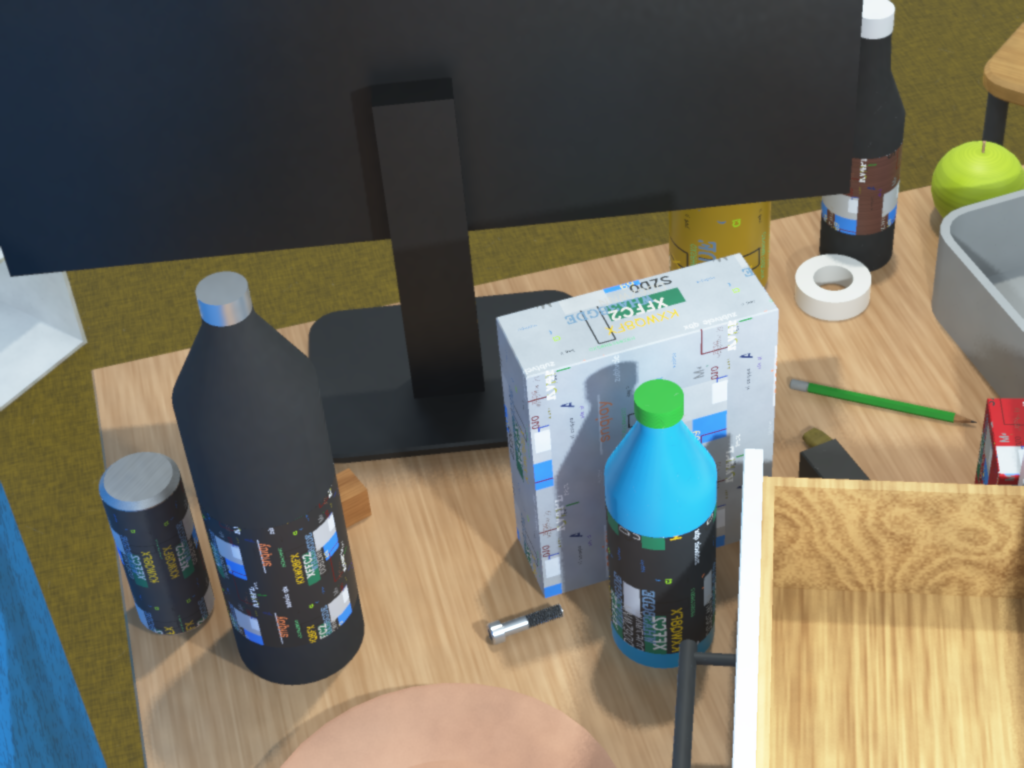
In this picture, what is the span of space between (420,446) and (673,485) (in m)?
0.311

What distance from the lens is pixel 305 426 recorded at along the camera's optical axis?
1093mm

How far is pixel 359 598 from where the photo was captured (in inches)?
48.98

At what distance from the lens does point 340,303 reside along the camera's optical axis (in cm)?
284.2

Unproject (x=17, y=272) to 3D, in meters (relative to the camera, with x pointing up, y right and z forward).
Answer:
(0.081, -0.360, 1.335)

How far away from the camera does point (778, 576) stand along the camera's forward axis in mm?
1232

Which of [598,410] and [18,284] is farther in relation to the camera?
[18,284]

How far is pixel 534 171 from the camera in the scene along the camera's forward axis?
1.307m

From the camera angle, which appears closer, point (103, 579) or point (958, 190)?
point (958, 190)

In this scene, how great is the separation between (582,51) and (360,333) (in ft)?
1.117

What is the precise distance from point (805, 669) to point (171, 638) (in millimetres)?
433

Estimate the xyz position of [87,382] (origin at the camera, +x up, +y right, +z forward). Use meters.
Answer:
(0.002, -0.636, 2.748)

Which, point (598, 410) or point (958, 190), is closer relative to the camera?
point (598, 410)

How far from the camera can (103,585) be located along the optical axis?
2449 mm

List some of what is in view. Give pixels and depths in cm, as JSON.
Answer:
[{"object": "bottle", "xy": [267, 490], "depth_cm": 110.3}]

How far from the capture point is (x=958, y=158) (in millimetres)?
1495

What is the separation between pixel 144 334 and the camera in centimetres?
282.0

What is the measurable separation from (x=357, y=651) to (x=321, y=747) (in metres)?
0.092
